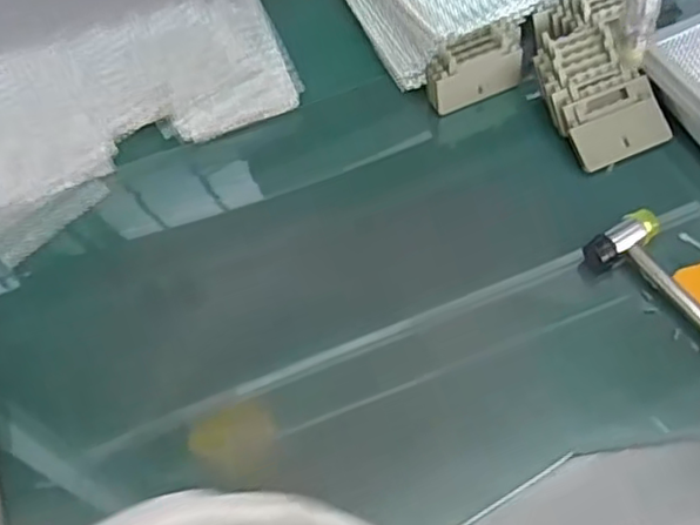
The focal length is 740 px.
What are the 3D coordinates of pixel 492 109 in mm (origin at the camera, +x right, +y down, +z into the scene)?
(137, -146, 703)

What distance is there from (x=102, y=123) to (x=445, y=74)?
0.994 feet

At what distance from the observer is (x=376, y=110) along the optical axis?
0.72 metres

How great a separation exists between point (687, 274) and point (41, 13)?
2.043ft

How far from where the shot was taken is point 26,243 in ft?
2.05

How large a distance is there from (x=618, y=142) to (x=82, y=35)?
488mm

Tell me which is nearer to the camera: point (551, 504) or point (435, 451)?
point (551, 504)

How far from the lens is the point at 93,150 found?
667 millimetres

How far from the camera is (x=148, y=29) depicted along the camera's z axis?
0.69 m

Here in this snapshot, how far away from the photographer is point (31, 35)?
0.70m

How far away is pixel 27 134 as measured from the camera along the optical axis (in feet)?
2.17

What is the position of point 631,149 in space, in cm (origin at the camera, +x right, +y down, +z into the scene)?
(24.2, -9.7, 62.0)

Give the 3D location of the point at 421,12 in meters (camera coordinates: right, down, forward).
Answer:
(0.065, -0.228, 0.676)

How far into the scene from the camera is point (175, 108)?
672mm

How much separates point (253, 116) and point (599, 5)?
0.33 meters

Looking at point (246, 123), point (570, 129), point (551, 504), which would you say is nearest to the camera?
point (551, 504)

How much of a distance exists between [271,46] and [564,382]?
0.40 meters

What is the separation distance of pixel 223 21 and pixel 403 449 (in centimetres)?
41.8

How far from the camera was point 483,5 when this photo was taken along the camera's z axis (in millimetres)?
676

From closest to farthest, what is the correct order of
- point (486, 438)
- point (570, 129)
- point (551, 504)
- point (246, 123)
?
point (551, 504) → point (486, 438) → point (570, 129) → point (246, 123)

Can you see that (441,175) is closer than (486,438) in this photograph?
No

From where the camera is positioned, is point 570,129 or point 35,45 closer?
point 570,129

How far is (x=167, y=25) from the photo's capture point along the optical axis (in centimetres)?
69.1
